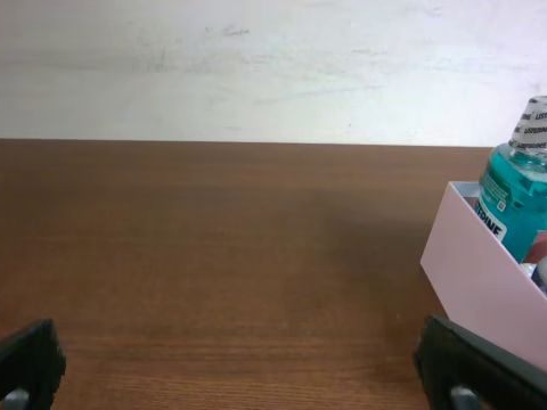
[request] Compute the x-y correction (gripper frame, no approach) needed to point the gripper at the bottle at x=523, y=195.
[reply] 18.3 cm right and 2.6 cm down
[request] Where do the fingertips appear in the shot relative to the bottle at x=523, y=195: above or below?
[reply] Below
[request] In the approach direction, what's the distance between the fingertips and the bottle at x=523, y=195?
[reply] About 14.7 cm
